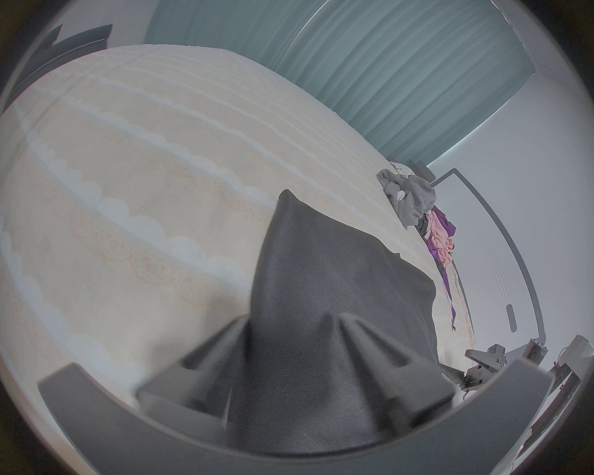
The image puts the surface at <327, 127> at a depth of 469 millimetres.
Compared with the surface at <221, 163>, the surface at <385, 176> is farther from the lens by 343 millimetres.
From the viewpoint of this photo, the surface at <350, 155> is 417 millimetres away.
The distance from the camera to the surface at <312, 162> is 243 millimetres.
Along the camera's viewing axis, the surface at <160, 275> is 73 millimetres out.
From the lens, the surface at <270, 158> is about 184 millimetres away.
